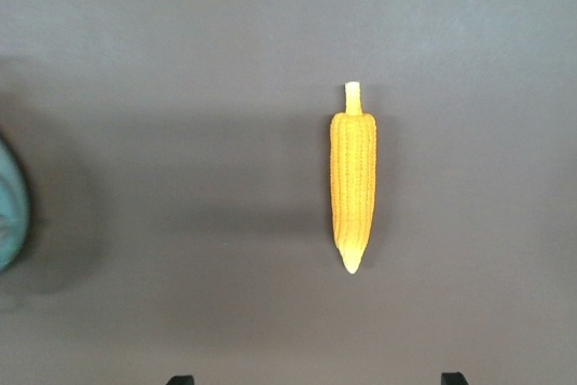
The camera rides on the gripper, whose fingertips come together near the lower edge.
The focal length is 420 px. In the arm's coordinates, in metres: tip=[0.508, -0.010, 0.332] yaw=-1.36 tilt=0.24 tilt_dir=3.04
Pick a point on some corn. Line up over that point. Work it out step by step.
Corn: pixel (353, 177)
Going straight down, the gripper lands at: (354, 190)
Gap right in the picture ~ -0.001 m
Gap up in the picture ~ 0.014 m
Picture right, in the arm's axes = (cos(yaw), sin(yaw)) = (cos(-1.36), sin(-1.36)) = (0.209, -0.978)
Picture up, in the arm's axes = (-sin(yaw), cos(yaw)) = (0.978, 0.209)
Move = gap right * picture right + gap up * picture up = -0.001 * (0.209, -0.978) + 0.014 * (0.978, 0.209) = (0.013, 0.004) m
New position = tip + move = (0.508, -0.010) + (0.013, 0.004) = (0.521, -0.006) m
Distance to move = sqrt(0.013**2 + 0.004**2) = 0.014 m
Lined up before moving (within 0.02 m)? 0.014 < 0.02, so yes
